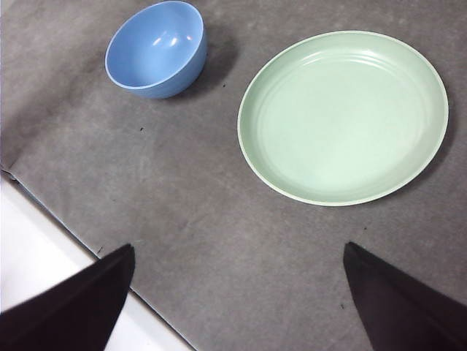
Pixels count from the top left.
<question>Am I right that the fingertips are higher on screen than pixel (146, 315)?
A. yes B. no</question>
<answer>A. yes</answer>
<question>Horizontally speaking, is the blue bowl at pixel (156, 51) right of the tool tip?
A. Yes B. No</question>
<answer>B. No</answer>
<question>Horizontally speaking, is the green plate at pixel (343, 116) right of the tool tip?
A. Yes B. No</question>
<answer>A. Yes</answer>
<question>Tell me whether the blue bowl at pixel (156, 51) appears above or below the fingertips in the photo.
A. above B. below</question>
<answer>A. above</answer>
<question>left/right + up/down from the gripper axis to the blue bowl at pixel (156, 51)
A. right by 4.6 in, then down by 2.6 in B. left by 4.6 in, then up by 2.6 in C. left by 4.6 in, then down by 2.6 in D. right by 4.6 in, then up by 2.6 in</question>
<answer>B. left by 4.6 in, then up by 2.6 in</answer>
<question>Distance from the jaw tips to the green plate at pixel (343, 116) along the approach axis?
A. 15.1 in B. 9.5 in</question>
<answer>B. 9.5 in</answer>
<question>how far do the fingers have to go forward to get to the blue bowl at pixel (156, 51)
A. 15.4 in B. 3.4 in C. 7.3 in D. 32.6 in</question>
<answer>A. 15.4 in</answer>
